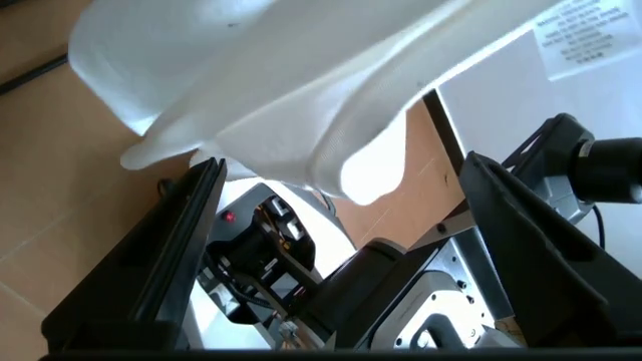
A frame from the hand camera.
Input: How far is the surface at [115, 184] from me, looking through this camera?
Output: Approximately 1012 mm
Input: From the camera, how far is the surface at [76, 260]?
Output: Approximately 960 mm
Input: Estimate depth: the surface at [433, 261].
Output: Approximately 359 mm
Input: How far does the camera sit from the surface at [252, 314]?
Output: Approximately 1045 mm
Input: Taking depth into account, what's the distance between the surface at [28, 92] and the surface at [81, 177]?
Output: Approximately 262 mm
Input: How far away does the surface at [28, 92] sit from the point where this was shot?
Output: Approximately 877 mm
